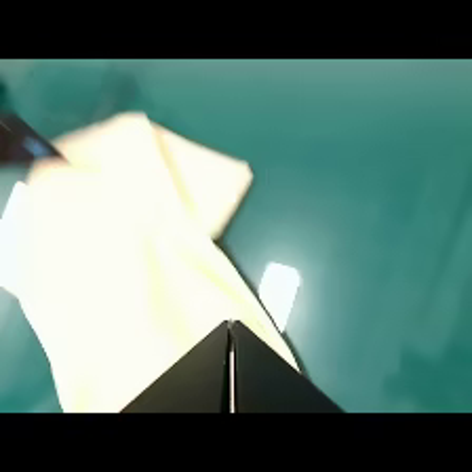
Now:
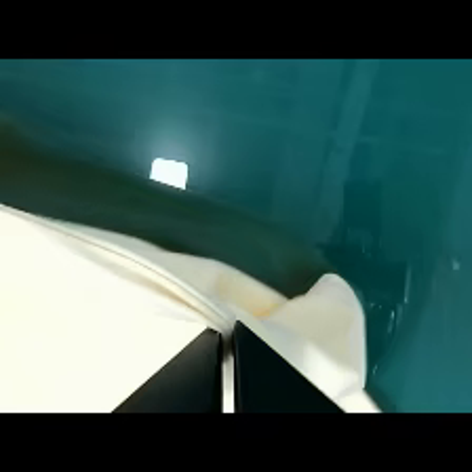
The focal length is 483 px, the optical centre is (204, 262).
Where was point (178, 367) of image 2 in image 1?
on the gripper
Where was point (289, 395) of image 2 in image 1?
on the gripper
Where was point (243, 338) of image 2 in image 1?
on the gripper
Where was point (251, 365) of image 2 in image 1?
on the gripper
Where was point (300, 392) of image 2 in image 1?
on the gripper
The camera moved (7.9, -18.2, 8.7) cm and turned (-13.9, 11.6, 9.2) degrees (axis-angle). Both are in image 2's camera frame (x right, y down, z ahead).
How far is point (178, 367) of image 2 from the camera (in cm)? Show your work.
Match in image 1: it moves with the camera, so can't triangulate
Estimated depth ≈ 12.6 cm
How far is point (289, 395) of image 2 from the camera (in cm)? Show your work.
Match in image 1: it moves with the camera, so can't triangulate
Estimated depth ≈ 11.4 cm
